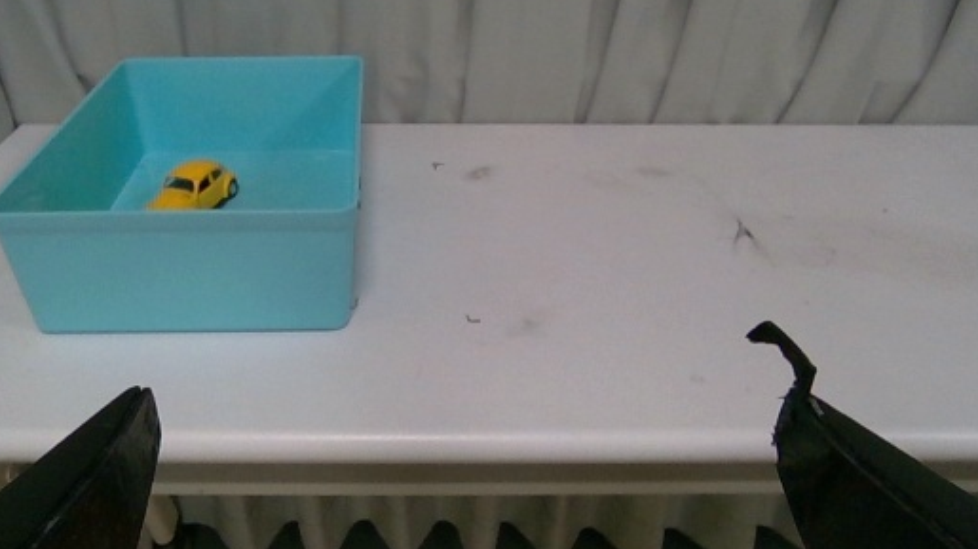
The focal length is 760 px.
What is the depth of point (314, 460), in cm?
43.4
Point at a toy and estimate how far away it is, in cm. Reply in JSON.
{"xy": [200, 183], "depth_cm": 64.5}
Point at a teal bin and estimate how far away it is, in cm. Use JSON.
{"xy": [280, 278], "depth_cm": 48.6}
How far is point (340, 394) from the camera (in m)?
0.47
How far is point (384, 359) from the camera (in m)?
0.50
